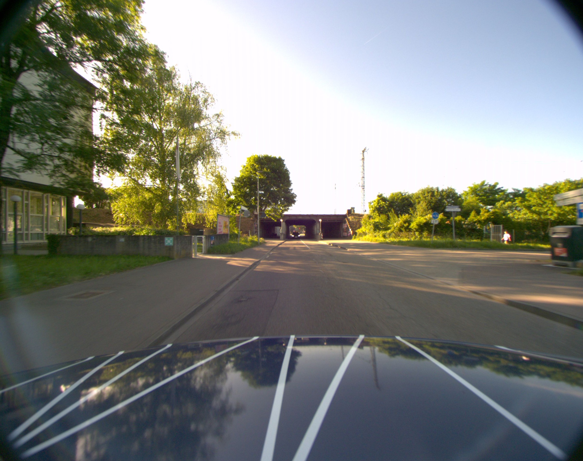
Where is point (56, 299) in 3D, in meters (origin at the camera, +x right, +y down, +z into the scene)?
(-5.51, 1.55, 4.78)

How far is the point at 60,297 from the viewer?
16.1 ft

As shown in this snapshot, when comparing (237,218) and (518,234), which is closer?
(518,234)

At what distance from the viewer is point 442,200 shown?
3560cm

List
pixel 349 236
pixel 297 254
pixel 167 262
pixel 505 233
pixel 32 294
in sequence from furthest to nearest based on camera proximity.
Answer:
pixel 349 236 → pixel 505 233 → pixel 297 254 → pixel 167 262 → pixel 32 294

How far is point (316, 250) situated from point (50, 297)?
15674 mm

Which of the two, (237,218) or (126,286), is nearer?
(126,286)

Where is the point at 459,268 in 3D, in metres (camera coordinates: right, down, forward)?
(7.38, 1.56, 9.06)

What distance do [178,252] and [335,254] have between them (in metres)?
10.3

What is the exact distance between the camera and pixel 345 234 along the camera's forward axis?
1807 inches

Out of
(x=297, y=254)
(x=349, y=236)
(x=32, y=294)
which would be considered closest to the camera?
(x=32, y=294)

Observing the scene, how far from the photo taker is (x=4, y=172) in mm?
6231

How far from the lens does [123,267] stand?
25.7ft

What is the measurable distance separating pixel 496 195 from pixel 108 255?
218 feet

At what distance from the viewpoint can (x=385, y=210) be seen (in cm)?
4091

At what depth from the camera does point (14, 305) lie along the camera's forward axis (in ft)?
14.4

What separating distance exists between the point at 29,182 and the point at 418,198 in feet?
161

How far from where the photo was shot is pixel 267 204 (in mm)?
29203

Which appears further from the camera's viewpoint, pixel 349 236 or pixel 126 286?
pixel 349 236

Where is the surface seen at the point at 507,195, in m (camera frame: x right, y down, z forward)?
(42.96, -7.53, 40.97)

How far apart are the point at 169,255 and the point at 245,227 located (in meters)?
31.8

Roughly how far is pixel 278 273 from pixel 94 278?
588 centimetres

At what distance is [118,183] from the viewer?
784 inches
